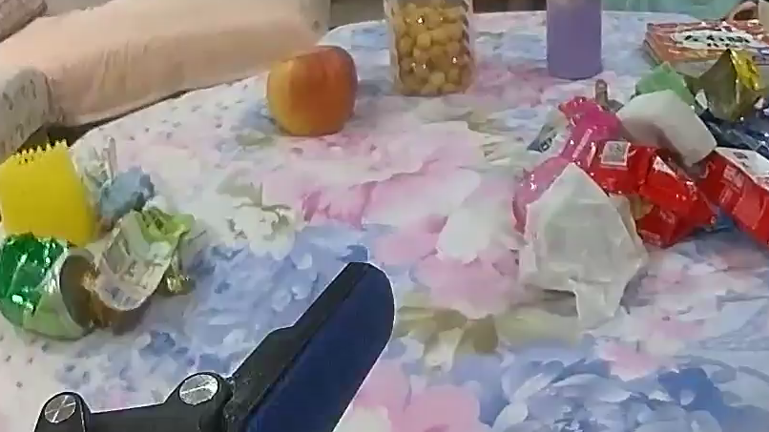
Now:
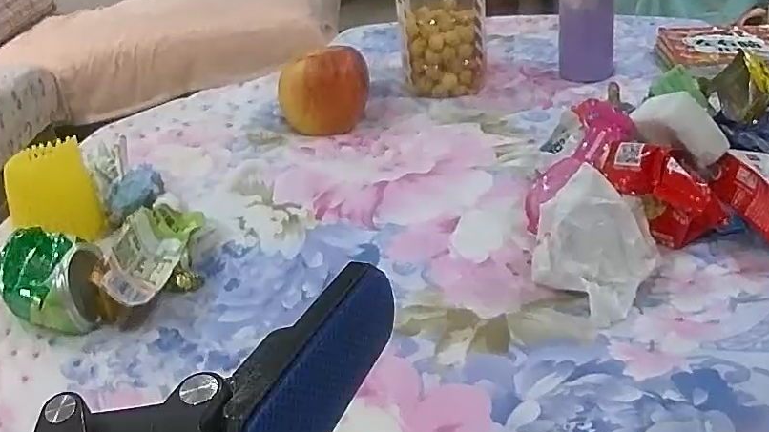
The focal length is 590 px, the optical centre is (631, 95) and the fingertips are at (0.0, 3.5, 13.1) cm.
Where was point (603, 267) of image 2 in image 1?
[589, 267]
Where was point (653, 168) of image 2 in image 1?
[639, 167]
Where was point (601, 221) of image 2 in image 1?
[587, 221]
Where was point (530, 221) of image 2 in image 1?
[518, 221]
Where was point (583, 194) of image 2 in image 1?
[569, 194]
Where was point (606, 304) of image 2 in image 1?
[593, 304]
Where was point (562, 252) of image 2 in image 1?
[549, 252]
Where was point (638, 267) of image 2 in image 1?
[625, 266]
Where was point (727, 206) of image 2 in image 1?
[714, 205]
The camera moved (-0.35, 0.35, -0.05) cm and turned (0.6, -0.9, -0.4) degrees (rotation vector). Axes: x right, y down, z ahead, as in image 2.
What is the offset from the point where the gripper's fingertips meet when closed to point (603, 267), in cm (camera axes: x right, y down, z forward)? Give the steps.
Same point in image 1: (589, 267)
Lens distortion: small
Corrected for the turn = (589, 267) rotated by (-0.6, 0.9, 0.4) degrees = (597, 273)
Disparity in x = 597 - 603 = -6 px, too small to triangulate
Depth by eye: about 30.6 cm
Right of the camera: about -1.5 cm
Down from the camera: about 9.2 cm
Offset = (right, down, depth) - fingertips = (-1.5, 9.2, 30.6) - (0.0, 3.5, 13.1) = (-1.5, 5.7, 17.5) cm
Between the fingers? no
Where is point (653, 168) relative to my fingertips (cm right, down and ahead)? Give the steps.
Same point in image 1: (639, 167)
Lens distortion: small
Corrected for the turn = (639, 167) rotated by (-0.6, 0.9, 0.4) degrees = (648, 173)
Disparity in x = 648 - 653 = -5 px, too small to triangulate
Depth by eye: about 35.1 cm
Right of the camera = (x - centre x) * depth / focal length = (653 - 631) * 35.1 / 590 = 1.3 cm
Down from the camera = (y - centre y) * depth / focal length = (168 - 95) * 35.1 / 590 = 4.3 cm
Offset = (right, down, depth) - fingertips = (1.3, 4.3, 35.1) - (0.0, 3.5, 13.1) = (1.3, 0.8, 22.0) cm
Between the fingers? no
